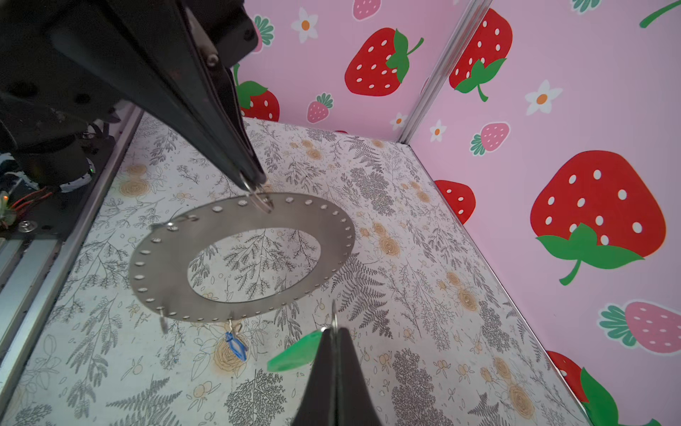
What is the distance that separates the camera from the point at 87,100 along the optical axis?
0.12 metres

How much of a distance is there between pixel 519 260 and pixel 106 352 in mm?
691

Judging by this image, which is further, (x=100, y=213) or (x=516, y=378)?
(x=516, y=378)

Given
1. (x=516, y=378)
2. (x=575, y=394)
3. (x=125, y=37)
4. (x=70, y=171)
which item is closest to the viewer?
(x=125, y=37)

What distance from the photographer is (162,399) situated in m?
0.24

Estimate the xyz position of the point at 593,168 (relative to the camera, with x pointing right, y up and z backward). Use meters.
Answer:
(0.449, 0.063, -0.414)

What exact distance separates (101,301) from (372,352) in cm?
34.3

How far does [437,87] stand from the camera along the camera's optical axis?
719 millimetres

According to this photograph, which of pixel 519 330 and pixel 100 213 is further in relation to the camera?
pixel 519 330

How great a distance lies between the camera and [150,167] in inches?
16.42

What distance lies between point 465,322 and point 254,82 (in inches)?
27.04

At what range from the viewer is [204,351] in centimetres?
27.9

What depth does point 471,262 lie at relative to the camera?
1.736ft

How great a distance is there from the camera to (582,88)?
0.43 meters

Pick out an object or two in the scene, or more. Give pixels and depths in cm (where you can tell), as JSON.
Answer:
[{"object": "keyring", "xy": [332, 236]}, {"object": "blue key", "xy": [236, 344], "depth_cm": 29.0}, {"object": "green key", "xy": [291, 356]}]

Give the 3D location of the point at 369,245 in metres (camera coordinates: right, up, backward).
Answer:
(0.063, -0.069, -0.465)

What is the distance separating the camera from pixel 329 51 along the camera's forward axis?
0.60 meters

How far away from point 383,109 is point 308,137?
281 mm
